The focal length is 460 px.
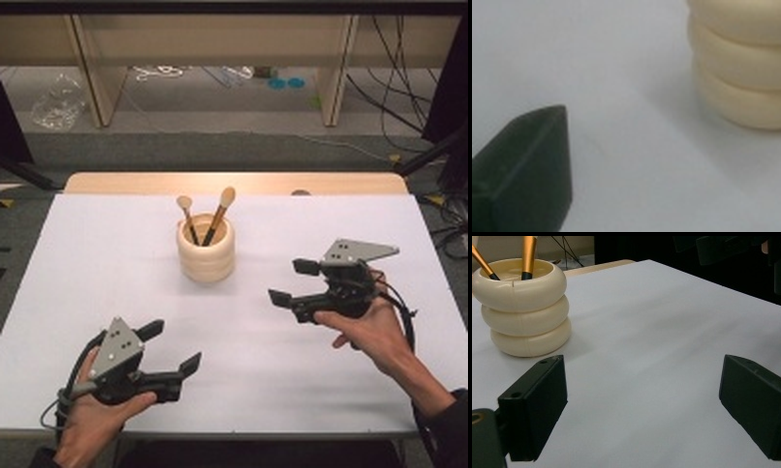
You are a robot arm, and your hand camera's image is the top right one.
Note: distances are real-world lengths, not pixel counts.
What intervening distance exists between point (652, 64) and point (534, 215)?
0.28 metres

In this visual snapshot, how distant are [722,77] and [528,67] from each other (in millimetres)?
171

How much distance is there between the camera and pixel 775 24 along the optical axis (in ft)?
0.73

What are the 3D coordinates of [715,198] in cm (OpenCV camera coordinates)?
(5.1, 4.6, 25.7)

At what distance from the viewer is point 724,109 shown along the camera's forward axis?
0.28 m

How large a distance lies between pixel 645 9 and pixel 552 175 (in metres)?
0.34

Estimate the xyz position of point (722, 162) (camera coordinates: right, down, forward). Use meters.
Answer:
(0.058, 0.028, 0.273)

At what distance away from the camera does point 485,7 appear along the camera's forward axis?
0.46 meters

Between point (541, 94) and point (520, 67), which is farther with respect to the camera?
point (520, 67)

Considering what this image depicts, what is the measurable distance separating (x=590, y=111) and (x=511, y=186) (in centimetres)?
25.4

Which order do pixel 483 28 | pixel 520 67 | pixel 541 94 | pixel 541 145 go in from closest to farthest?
1. pixel 541 145
2. pixel 541 94
3. pixel 520 67
4. pixel 483 28

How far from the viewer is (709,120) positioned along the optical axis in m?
0.30

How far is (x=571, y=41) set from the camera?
393 mm

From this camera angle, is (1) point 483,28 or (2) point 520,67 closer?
(2) point 520,67

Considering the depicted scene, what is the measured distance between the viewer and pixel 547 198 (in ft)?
0.28

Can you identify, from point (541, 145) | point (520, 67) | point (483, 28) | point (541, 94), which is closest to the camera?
point (541, 145)

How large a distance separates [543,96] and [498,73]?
0.05 meters

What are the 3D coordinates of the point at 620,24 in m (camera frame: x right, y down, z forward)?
(-0.004, -0.079, 0.398)

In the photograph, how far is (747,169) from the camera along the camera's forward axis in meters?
0.27

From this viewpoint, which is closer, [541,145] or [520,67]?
[541,145]

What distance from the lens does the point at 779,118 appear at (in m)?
0.27

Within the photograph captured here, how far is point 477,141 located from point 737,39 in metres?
0.19

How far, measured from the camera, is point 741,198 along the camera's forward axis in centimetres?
25.4
